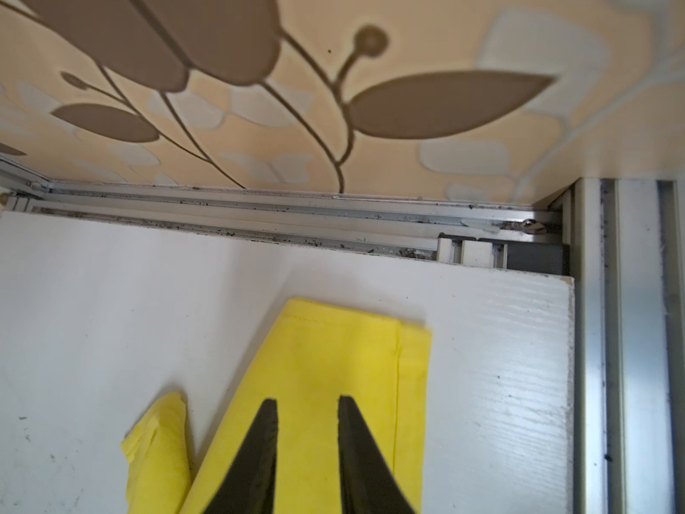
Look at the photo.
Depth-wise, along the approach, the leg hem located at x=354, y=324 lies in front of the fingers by 0.119 m.
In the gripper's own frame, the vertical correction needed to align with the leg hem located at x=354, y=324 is 0.062 m down.
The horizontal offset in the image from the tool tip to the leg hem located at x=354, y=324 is 0.041 m to the right.
